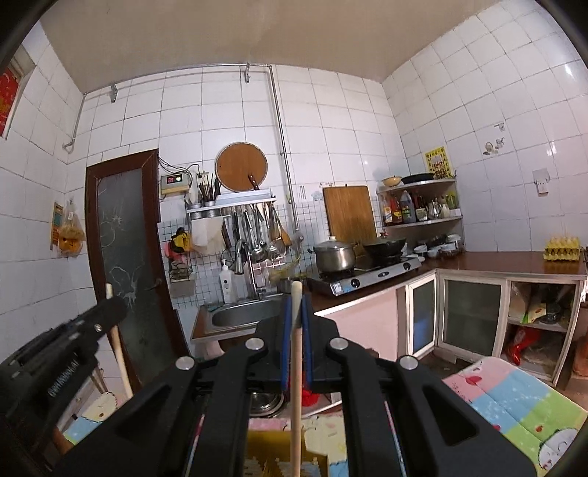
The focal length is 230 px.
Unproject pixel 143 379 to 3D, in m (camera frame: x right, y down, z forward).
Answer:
(-1.163, 1.067, 1.208)

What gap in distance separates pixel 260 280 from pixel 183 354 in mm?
802

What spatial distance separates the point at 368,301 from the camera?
3.925ft

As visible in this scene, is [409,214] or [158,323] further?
[409,214]

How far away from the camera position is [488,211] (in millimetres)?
1293

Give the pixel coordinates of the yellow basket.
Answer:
[268,455]

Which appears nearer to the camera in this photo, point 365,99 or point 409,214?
point 409,214

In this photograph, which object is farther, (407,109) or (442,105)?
(407,109)

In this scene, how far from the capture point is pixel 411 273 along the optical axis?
52.08 inches

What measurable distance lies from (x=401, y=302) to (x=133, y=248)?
5.867 feet

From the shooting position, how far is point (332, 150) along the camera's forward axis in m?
1.752

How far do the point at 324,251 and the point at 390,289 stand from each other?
43.8 centimetres

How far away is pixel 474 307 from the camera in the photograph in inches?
41.17

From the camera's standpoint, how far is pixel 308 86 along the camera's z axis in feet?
5.615

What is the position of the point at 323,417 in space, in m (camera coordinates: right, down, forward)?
(0.058, 0.352, 0.347)

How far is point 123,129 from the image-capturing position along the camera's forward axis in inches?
47.19

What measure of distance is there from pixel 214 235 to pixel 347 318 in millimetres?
896

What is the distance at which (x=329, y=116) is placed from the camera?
1.765 meters
